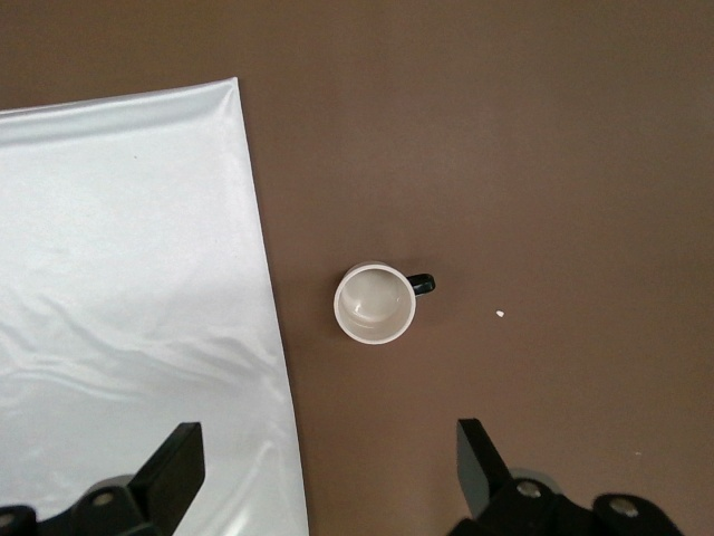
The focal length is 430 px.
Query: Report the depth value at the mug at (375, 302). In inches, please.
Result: 22.7 inches from the camera.
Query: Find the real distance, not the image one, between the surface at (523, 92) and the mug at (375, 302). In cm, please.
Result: Somewhere around 33.0 centimetres.
